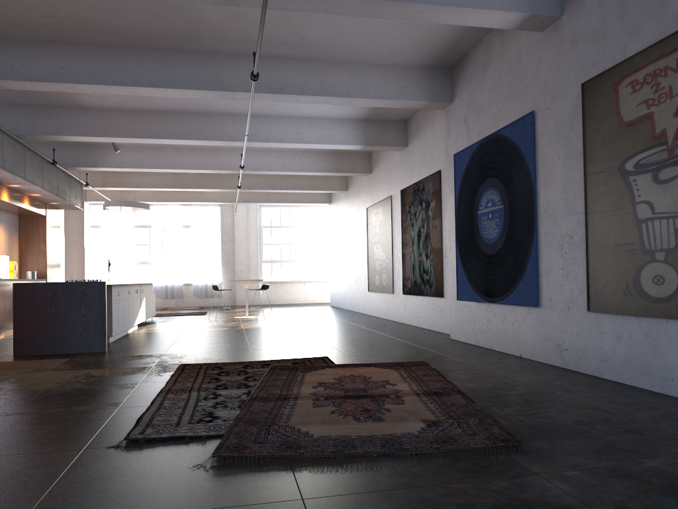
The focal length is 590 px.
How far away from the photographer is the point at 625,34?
4874 millimetres

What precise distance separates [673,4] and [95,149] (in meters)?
11.8

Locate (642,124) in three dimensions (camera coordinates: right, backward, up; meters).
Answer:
(2.22, -4.67, 1.13)

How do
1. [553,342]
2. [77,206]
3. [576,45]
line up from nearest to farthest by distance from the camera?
[576,45]
[553,342]
[77,206]

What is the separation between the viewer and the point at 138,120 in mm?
10328

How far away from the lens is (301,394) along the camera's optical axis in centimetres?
462

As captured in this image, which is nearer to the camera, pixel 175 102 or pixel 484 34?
pixel 484 34

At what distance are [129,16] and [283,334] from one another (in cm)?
535

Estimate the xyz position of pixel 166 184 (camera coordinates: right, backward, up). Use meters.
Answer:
(-5.37, -15.95, 2.25)

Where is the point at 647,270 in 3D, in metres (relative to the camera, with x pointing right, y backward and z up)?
(2.24, -4.63, -0.03)

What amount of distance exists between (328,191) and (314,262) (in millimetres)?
6019

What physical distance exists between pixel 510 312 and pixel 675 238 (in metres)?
2.75

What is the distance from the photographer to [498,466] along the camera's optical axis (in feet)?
9.40

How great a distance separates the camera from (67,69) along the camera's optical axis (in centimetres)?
741

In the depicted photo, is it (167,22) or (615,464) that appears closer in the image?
(615,464)

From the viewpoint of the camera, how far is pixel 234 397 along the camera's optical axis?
4585 millimetres

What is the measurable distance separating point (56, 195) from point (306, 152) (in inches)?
214

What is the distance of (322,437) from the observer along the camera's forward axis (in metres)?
3.36

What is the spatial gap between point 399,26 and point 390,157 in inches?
219

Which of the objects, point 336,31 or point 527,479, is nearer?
point 527,479

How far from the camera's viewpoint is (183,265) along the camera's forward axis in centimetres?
2148

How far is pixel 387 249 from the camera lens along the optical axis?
1300 cm

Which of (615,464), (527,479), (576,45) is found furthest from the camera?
(576,45)
